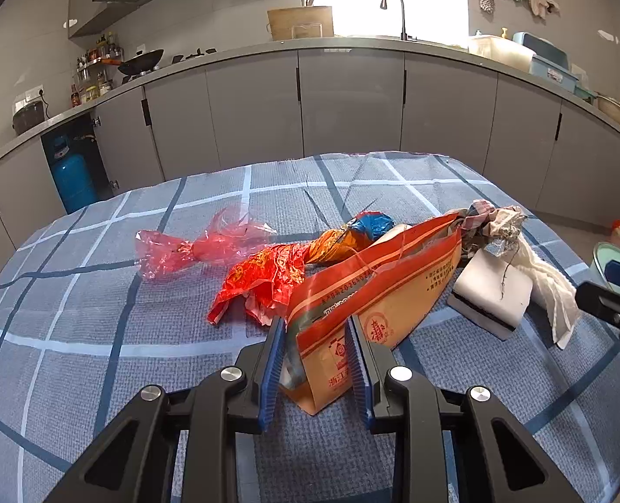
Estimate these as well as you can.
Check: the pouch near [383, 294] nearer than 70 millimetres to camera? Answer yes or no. no
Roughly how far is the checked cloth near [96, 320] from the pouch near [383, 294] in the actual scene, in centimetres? 23.2
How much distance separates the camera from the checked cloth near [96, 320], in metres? 0.174
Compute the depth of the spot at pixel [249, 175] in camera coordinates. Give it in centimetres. 35.8
